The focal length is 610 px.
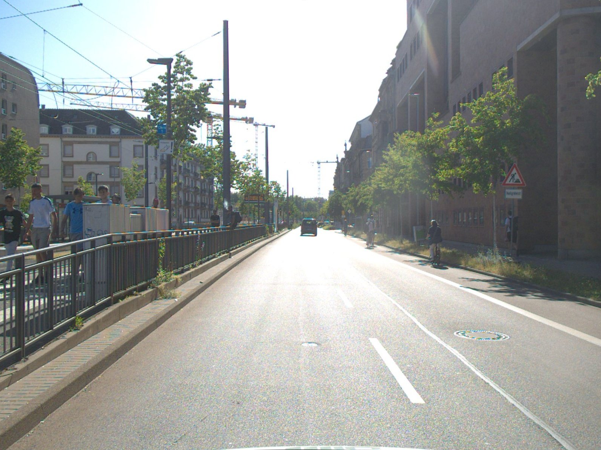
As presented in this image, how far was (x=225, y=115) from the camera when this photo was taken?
86.9 feet

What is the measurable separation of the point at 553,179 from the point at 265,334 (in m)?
21.5

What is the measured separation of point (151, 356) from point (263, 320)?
9.40 feet

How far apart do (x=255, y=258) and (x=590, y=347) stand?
18344mm

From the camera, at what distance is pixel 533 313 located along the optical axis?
429 inches

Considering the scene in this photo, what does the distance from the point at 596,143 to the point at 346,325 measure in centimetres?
1679

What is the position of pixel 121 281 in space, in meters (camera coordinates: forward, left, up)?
(8.94, 2.63, -0.79)

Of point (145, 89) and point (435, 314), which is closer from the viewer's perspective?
point (435, 314)

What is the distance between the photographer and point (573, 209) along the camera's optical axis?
21.9 meters

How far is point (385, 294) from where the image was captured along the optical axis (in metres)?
13.2

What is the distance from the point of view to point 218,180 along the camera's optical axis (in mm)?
29284

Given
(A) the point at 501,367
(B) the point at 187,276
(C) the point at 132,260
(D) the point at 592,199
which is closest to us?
(A) the point at 501,367

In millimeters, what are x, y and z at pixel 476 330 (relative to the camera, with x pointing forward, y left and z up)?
(9141, -2644, -1515)

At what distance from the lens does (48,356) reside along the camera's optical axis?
5.99 m

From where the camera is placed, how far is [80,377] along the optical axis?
221 inches

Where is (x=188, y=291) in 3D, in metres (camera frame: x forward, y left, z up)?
(12.39, 2.29, -1.29)

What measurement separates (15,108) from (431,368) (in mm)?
75472

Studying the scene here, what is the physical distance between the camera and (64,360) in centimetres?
611

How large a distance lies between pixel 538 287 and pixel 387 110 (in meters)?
56.3

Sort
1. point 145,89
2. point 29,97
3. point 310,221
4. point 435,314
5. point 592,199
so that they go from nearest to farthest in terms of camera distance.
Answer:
point 435,314, point 145,89, point 592,199, point 310,221, point 29,97

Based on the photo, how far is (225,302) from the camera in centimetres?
1158

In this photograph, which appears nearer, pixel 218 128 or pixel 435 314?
pixel 435 314
